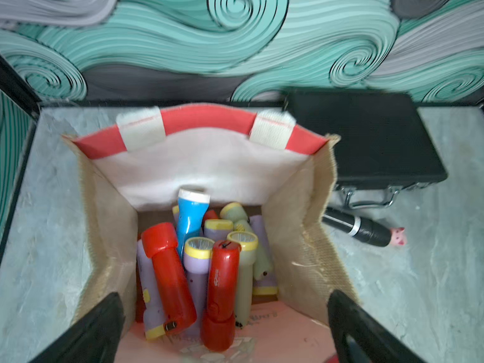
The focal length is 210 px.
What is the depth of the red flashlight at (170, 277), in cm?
26.1
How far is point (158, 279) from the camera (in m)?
0.28
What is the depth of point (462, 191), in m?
0.48
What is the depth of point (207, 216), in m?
0.34
